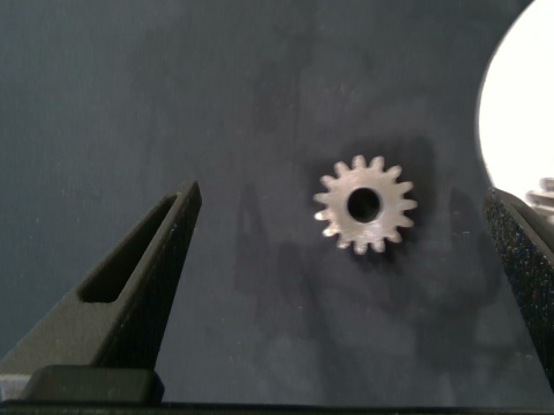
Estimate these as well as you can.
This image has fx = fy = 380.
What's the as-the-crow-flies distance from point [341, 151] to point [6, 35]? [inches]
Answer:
7.2 in
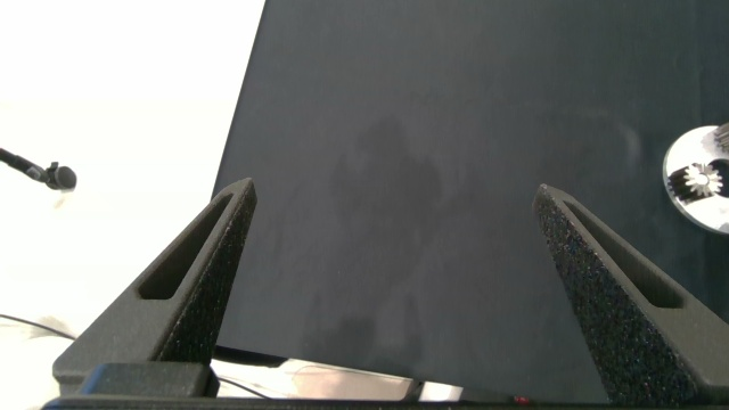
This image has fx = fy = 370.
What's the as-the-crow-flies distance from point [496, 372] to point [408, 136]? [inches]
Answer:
11.5 in
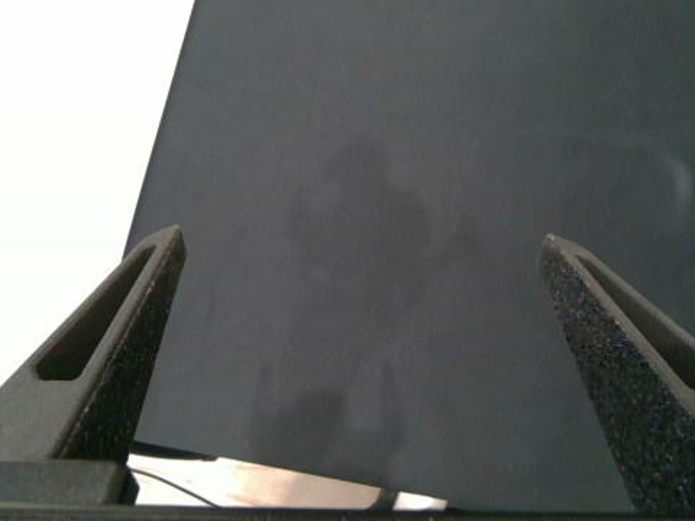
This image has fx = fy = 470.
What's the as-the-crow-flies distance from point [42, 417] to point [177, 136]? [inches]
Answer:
17.3 in
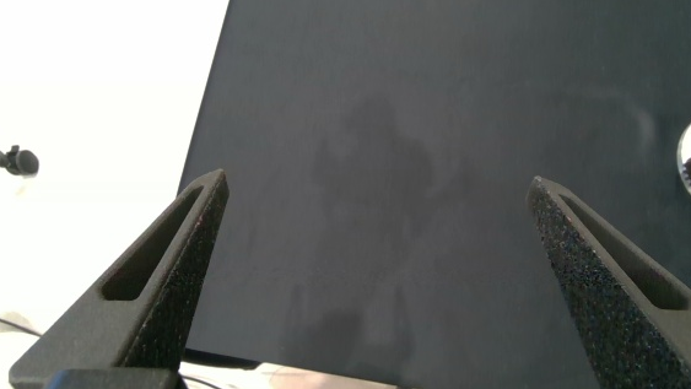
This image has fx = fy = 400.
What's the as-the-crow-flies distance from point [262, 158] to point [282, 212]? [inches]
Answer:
2.7 in
